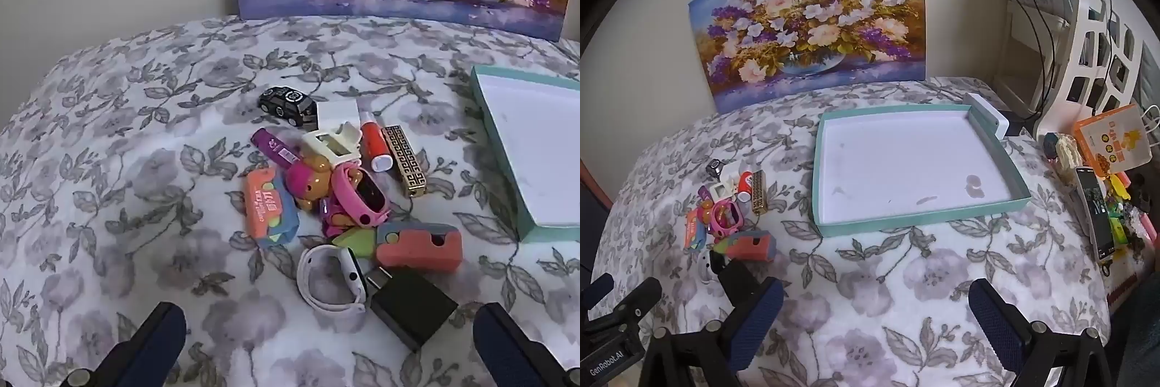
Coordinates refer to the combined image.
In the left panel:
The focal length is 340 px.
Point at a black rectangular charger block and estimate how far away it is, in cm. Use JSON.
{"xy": [412, 304], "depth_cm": 22.5}
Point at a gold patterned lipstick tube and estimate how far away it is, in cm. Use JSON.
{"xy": [404, 160], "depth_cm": 31.0}
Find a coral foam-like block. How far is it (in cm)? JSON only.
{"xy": [418, 249], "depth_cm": 25.5}
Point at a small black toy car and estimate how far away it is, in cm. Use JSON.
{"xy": [289, 102], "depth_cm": 34.8}
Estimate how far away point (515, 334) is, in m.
0.082
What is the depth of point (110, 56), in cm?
51.6
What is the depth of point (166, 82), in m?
0.434
